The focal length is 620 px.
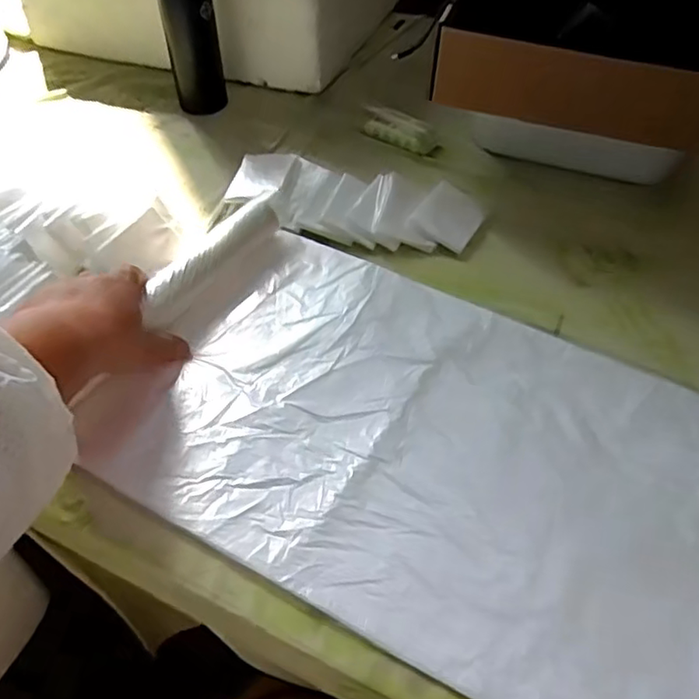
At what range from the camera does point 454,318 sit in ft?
1.87

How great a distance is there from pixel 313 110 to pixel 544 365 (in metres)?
0.48

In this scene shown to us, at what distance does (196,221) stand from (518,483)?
1.379 ft

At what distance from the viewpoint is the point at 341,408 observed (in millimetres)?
512

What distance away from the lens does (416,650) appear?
394 mm

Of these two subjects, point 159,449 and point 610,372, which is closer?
point 159,449

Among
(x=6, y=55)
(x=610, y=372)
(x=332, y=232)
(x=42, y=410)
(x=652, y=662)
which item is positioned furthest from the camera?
(x=6, y=55)

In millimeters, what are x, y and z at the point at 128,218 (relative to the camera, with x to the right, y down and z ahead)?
(-223, -132, 620)

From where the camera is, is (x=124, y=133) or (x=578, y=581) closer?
(x=578, y=581)

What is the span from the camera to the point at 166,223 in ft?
2.01

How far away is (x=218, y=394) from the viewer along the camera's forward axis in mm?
517

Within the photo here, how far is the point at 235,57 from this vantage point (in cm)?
82.8

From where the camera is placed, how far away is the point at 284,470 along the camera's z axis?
1.560 feet

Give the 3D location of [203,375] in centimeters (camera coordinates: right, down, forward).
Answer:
(-12.5, 2.2, 52.8)

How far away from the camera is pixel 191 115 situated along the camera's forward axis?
80.9 cm

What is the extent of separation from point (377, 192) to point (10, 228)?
364 millimetres

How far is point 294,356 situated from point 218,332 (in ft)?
0.25

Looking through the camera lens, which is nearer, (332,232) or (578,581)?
(578,581)

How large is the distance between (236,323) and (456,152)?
1.244 ft

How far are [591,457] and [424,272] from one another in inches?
9.58

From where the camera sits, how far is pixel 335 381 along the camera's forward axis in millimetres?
528

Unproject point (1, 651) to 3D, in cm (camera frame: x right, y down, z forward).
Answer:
(-31.5, 27.4, 55.9)

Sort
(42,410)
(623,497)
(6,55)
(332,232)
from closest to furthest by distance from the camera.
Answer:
(42,410) < (623,497) < (332,232) < (6,55)
